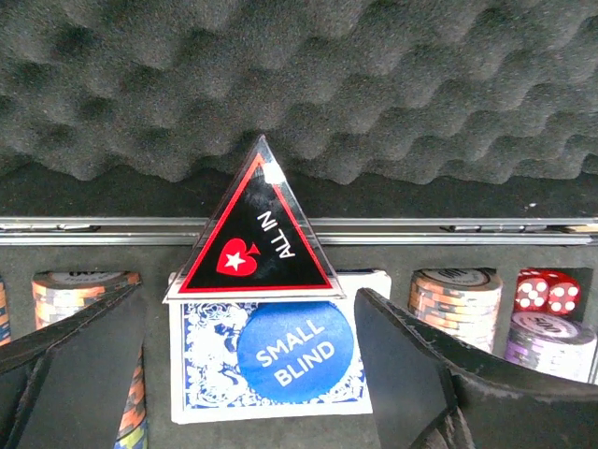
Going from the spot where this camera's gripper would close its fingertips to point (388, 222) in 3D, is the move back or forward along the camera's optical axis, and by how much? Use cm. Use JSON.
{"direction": "forward", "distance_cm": 1.8}

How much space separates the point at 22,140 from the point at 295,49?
0.094m

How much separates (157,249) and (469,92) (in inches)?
4.92

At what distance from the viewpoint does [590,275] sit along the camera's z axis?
0.199 m

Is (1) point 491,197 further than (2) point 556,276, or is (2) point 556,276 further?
(2) point 556,276

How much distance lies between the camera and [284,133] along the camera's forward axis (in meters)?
0.141

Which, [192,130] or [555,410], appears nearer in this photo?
[555,410]

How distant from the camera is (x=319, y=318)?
0.162 metres

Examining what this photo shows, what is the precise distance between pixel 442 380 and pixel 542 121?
0.382 ft

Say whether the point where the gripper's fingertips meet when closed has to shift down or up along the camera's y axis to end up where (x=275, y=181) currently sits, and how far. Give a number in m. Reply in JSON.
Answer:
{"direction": "up", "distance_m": 0.040}

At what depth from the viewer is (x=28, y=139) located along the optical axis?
12.7cm

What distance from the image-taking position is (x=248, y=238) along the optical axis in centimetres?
14.6

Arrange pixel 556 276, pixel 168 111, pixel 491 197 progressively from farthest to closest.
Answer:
pixel 556 276, pixel 491 197, pixel 168 111

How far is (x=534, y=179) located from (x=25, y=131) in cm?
20.0

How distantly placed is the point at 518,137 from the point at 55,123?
16.4 centimetres

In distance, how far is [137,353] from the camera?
0.427 feet

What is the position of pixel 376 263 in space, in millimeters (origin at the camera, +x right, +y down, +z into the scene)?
(32, 16, 173)

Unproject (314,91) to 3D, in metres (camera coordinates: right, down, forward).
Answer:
(0.005, -0.042, 0.127)

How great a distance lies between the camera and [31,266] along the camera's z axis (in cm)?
14.7

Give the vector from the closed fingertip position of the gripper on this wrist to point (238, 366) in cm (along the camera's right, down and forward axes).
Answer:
(-0.7, 3.2, 1.4)

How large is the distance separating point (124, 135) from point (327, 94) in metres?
0.068

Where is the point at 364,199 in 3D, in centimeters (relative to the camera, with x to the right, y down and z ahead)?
(2.6, -1.0, 16.4)

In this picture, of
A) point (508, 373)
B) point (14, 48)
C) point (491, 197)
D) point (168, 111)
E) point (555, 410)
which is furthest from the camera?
point (491, 197)

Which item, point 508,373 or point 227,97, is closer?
point 508,373

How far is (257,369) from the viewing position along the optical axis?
16.3cm

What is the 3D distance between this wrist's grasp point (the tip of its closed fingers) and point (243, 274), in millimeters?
7

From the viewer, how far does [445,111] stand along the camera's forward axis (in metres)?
0.142
